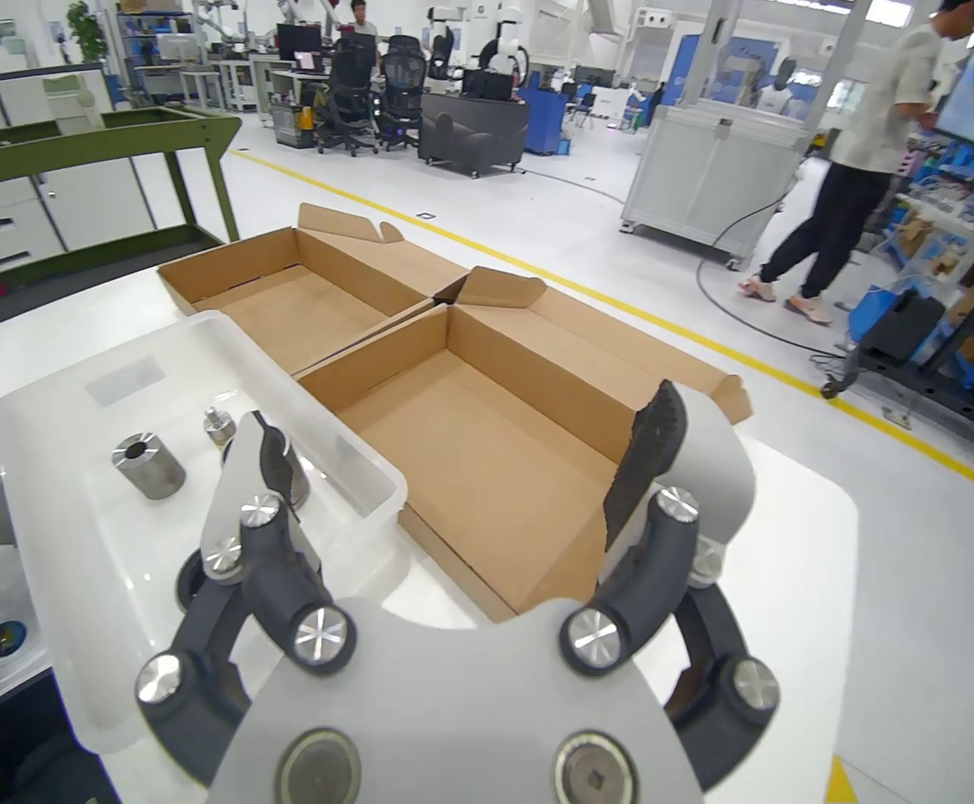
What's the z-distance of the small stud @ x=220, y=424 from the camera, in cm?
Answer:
The depth is 32.6 cm.
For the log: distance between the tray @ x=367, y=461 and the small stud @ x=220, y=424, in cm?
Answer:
About 16.8 cm, straight-line.
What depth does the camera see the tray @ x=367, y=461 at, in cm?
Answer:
Roughly 26.5 cm from the viewpoint.
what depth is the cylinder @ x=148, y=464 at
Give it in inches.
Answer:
I'd say 11.4 in.
